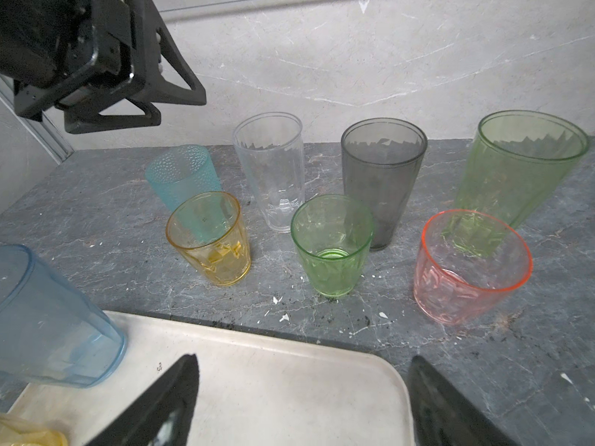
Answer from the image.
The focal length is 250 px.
The point at column 217, row 109 or the point at column 294, row 299, farther from camera?
Farther: the point at column 217, row 109

The point at column 51, row 358 or the point at column 199, row 197, farther from camera?
Farther: the point at column 199, row 197

The point at column 262, row 332 or the point at column 322, row 47, farther from camera?
Farther: the point at column 322, row 47

how about the point at column 485, row 70, is it farther than 0.7 m from the camera
(yes/no)
No

